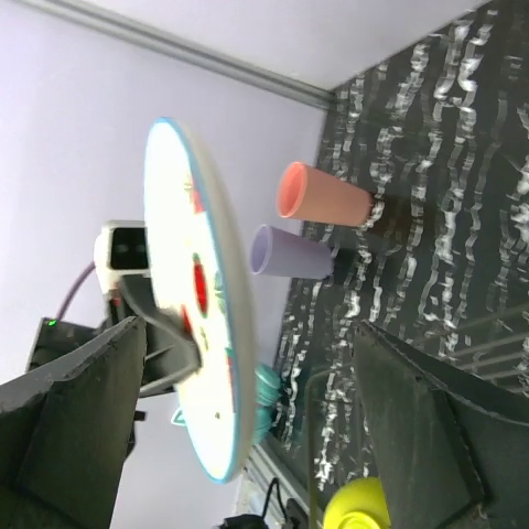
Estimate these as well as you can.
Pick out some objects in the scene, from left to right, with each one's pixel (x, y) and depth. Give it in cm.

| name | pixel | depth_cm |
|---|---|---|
| teal bowl | [262, 427] | 83.4 |
| teal bowl | [268, 382] | 81.7 |
| purple cup | [276, 252] | 69.9 |
| orange cup | [305, 192] | 62.2 |
| yellow cup | [360, 504] | 43.5 |

